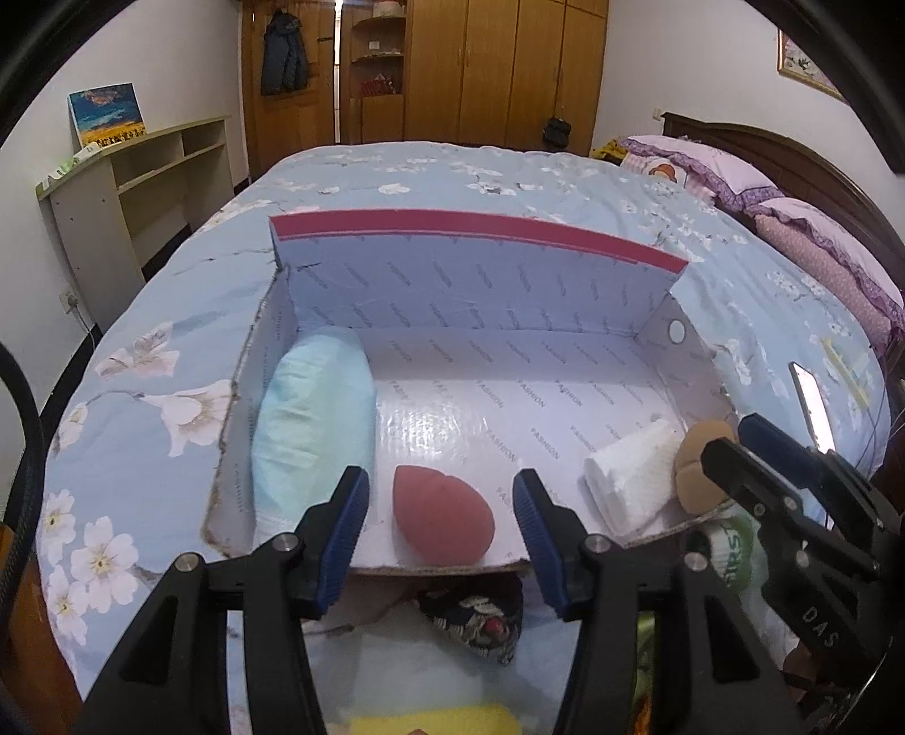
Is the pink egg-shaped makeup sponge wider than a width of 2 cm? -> Yes.
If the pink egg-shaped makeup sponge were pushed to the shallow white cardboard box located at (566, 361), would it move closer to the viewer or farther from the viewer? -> Farther.
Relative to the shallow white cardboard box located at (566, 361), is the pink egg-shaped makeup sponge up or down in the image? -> Down.
